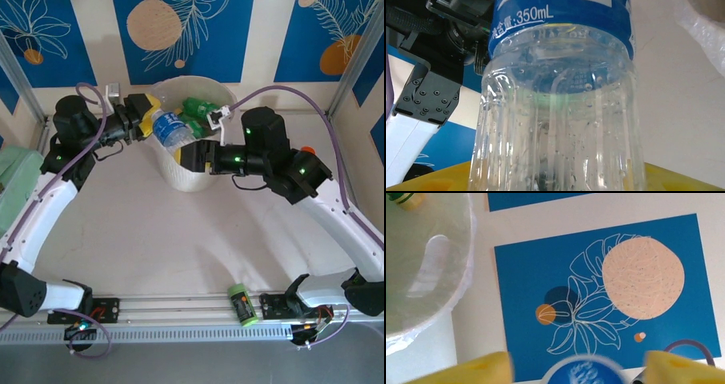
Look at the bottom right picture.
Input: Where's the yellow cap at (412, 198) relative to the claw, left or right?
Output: Aligning the TCP with the yellow cap at (412, 198) requires a shift to the left.
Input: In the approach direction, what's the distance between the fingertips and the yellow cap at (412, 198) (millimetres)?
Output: In the gripper's forward direction, the gap from the tips to the yellow cap at (412, 198) measures 222 millimetres.
